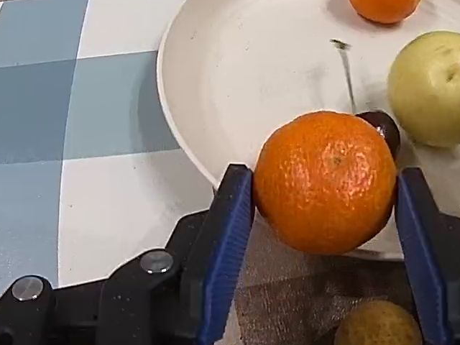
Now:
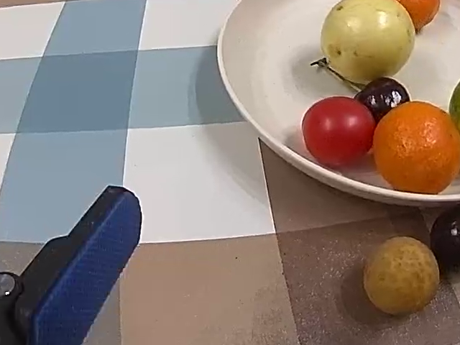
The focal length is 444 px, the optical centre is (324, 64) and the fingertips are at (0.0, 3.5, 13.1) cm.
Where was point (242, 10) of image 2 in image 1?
[190, 7]
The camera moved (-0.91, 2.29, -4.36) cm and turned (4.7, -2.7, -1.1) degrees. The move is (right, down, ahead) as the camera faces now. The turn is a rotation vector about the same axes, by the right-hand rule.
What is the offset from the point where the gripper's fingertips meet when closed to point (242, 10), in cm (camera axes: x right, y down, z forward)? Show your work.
Same point in image 1: (190, 7)
Lens distortion: small
With the camera's turn undone = (190, 7) rotated by (-4.7, 2.7, 1.1) degrees = (214, 42)
Shift in y = 42 - 10 = 32 px
Pixels from centre = 42 - 64 = -22 px
Depth = (focal length * move down - pixels from centre * move ahead) / shift = (444 * 2.29 - (-22) * (-4.36)) / 32 = (1016.76 - 95.92) / 32 = 920.84 / 32 = 28.8 cm
Right of the camera = (x - centre x) * depth / focal length = (242 - 324) * 28.8 / 444 = -5.3 cm
Down from the camera = (y - centre y) * depth / focal length = (10 - 64) * 28.8 / 444 = -3.5 cm
From the fingertips = (right, down, depth) - fingertips = (-5.3, -3.5, 28.8) - (0.0, 3.5, 13.1) = (-5.3, -7.0, 15.7) cm
Between the fingers? no
